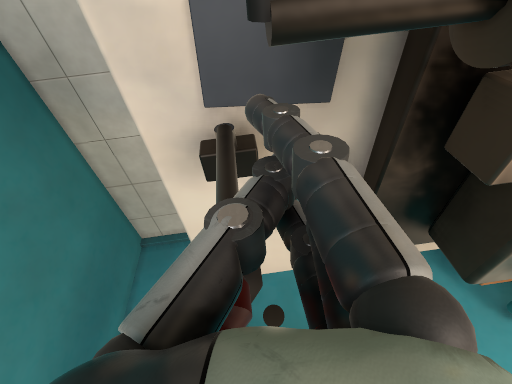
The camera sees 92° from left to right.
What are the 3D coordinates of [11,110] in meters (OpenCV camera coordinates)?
(-0.892, -0.297, 0.894)

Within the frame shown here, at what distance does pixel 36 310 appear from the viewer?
0.89 m

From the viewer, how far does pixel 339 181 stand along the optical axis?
0.06 meters

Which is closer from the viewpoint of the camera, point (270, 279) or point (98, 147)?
point (98, 147)

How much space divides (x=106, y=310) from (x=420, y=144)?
5.019 ft

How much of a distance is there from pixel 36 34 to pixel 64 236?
782 millimetres

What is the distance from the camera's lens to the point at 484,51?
188mm

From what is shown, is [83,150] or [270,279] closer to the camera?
[83,150]

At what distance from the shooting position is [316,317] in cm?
8.5

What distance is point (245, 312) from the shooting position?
9.5 centimetres

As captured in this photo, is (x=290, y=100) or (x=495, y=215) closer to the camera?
(x=290, y=100)

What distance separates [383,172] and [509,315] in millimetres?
1563

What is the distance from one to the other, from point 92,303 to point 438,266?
1.92 m

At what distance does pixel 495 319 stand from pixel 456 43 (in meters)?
1.69

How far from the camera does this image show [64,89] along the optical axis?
3.359 ft

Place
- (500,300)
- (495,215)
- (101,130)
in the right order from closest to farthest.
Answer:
1. (495,215)
2. (101,130)
3. (500,300)

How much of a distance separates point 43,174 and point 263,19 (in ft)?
3.96

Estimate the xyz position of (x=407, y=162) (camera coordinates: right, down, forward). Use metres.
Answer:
(0.241, -0.047, 0.391)

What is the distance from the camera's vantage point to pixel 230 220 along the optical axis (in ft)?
0.28

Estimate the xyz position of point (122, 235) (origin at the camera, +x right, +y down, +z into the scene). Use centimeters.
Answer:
(-83.0, 27.0, 152.4)

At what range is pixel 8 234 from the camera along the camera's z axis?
2.698ft

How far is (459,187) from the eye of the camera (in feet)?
1.43

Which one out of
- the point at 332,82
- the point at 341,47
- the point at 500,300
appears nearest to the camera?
the point at 341,47
